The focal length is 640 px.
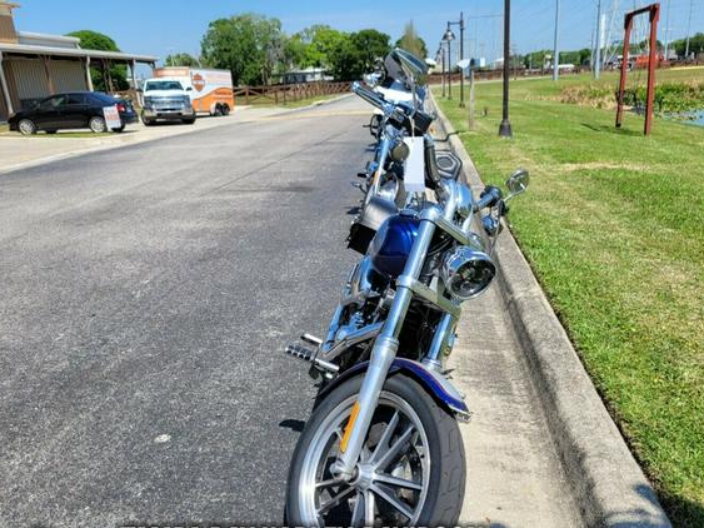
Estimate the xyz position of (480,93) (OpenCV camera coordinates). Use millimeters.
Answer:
(9373, -12415, 46071)

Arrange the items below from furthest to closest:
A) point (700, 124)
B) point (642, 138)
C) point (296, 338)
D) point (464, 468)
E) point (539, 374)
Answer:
point (700, 124) → point (642, 138) → point (296, 338) → point (539, 374) → point (464, 468)

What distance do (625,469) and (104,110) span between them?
2464 centimetres

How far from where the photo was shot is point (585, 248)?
18.6 ft

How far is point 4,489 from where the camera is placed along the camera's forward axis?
2.89 m

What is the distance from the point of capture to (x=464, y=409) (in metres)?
2.20

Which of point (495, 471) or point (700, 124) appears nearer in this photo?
point (495, 471)

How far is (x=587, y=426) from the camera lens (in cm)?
293

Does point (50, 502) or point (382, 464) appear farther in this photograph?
point (50, 502)

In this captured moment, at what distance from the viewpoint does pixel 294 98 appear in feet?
180

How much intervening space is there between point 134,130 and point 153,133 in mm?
2285

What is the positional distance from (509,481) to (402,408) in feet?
3.14

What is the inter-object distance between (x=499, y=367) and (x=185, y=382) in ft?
6.35

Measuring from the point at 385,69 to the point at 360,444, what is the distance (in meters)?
2.36

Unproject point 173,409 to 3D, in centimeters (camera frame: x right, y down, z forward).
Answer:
(-98, 80, 352)

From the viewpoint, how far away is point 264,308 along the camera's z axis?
499cm

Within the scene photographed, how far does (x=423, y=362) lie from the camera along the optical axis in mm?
2533

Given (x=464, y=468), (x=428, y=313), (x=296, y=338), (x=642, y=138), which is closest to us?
(x=464, y=468)

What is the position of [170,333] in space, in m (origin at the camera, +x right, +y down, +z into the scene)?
(-1.28, 0.49, 4.56)

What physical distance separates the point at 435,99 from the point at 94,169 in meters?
30.3

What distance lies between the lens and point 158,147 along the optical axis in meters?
19.2

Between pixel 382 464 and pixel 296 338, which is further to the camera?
pixel 296 338

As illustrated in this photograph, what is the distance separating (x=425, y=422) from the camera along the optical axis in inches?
85.5
